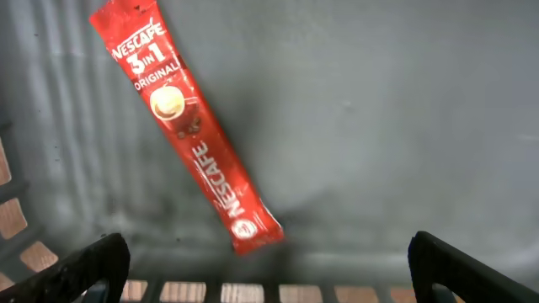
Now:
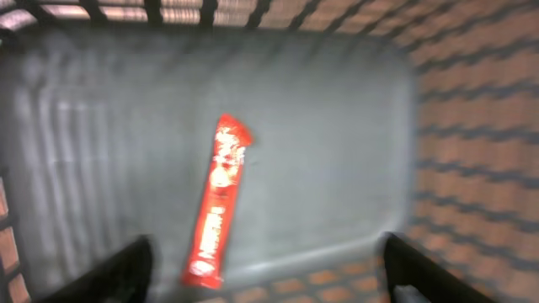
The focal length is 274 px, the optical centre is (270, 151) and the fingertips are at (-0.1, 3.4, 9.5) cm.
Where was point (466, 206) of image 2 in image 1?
out of view
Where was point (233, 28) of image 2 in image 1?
out of view
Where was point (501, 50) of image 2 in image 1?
out of view
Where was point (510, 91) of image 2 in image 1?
out of view
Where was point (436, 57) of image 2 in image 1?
out of view
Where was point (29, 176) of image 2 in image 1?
[26, 66]
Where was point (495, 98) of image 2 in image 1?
out of view
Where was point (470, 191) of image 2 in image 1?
out of view
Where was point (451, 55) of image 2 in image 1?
out of view
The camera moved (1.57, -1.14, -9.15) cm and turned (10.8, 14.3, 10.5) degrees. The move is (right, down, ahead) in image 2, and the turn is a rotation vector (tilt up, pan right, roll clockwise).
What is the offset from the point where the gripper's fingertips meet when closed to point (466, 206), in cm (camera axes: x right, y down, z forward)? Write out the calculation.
Match in image 1: out of view, so can't triangulate
Depth ~ 24.9 cm
Right of the camera ~ 18.1 cm
Down from the camera ~ 5.1 cm
From the fingertips = (right, down, depth) - fingertips = (18.1, 5.1, 24.9) - (-0.1, 3.4, 9.5) = (18.2, 1.7, 15.4) cm
Would the fingertips close on that exact spot? no
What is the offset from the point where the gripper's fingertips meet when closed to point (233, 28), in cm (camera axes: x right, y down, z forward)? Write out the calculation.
Match in image 1: out of view, so can't triangulate
Depth ~ 22.8 cm
Right of the camera = (x - centre x) * depth / focal length = (233 - 270) * 22.8 / 274 = -3.1 cm
Down from the camera = (y - centre y) * depth / focal length = (28 - 151) * 22.8 / 274 = -10.2 cm
From the fingertips = (right, down, depth) - fingertips = (-3.1, -10.2, 22.8) - (-0.1, 3.4, 9.5) = (-3.0, -13.6, 13.3) cm
Would the fingertips close on that exact spot? no
